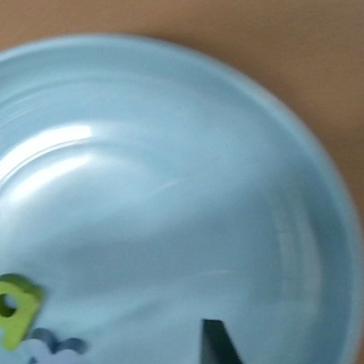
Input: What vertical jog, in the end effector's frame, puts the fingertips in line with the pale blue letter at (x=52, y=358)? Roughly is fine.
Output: down by 2 cm
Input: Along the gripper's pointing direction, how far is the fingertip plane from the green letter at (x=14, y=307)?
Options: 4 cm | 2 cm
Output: 4 cm
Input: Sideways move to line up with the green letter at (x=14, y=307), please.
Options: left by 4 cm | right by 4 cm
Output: left by 4 cm
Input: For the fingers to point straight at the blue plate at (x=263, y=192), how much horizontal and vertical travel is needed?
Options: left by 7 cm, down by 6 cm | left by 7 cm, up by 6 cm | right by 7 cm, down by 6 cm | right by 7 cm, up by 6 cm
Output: right by 7 cm, up by 6 cm
